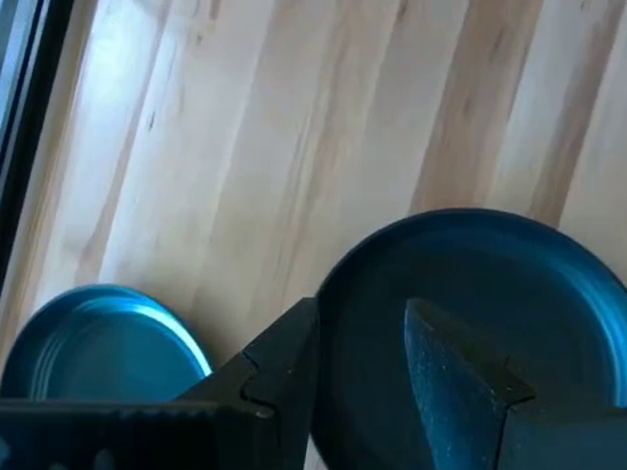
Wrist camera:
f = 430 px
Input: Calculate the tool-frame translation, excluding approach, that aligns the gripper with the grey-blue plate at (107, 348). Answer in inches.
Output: Left: 7.1 inches, down: 5.2 inches.
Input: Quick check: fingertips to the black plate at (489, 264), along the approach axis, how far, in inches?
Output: 5.6 inches.
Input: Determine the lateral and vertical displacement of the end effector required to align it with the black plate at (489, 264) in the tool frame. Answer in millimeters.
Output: Right: 87 millimeters, down: 45 millimeters.
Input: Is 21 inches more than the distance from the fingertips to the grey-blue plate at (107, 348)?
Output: Yes.
